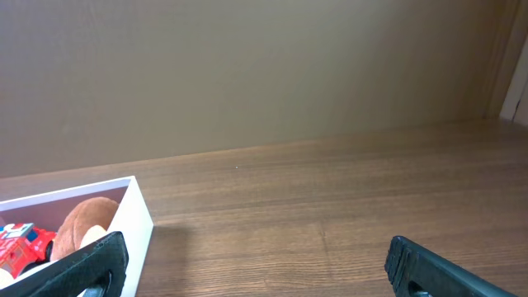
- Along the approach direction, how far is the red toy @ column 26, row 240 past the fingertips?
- Looks like 176 mm.
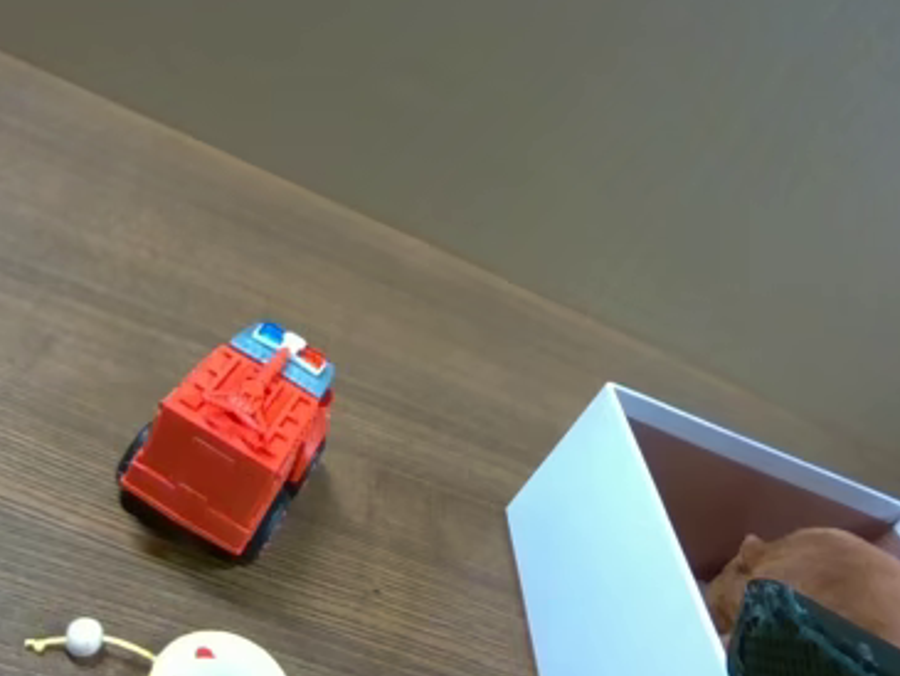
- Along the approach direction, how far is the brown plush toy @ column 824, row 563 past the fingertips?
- Looks like 199 mm.
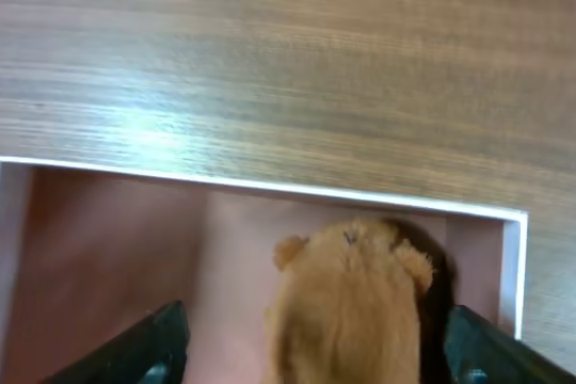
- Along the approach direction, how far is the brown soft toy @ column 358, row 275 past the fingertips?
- Looks like 36 mm.
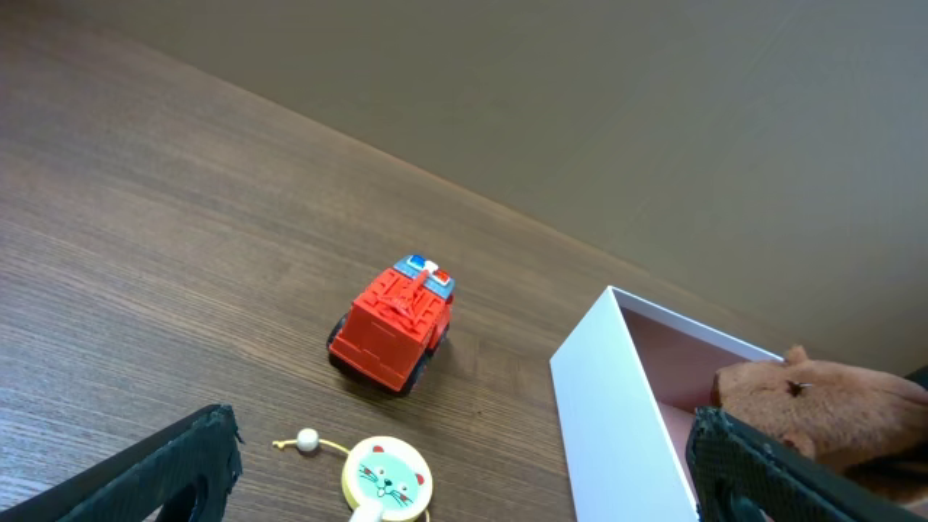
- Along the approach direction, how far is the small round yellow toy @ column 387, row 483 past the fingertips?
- Looks like 103 mm.
